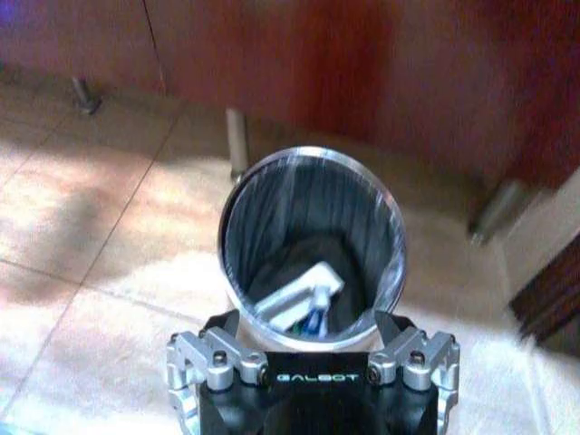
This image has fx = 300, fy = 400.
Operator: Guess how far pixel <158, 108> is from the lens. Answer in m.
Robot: Its depth is about 0.849 m.
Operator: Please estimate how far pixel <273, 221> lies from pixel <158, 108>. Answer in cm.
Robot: It's about 56.9 cm.
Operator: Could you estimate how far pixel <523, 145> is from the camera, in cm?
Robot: Around 47.3 cm.
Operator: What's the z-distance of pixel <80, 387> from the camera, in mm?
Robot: Roughly 490 mm.
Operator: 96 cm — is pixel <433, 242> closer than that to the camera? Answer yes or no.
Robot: Yes.
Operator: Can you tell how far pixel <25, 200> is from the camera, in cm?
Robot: Close to 66.8 cm.
